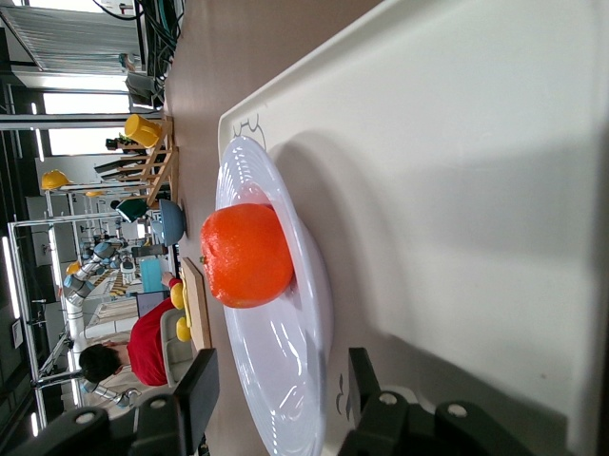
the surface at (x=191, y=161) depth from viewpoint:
754 mm.
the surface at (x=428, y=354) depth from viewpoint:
147 mm.
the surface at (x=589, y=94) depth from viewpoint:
83 mm.
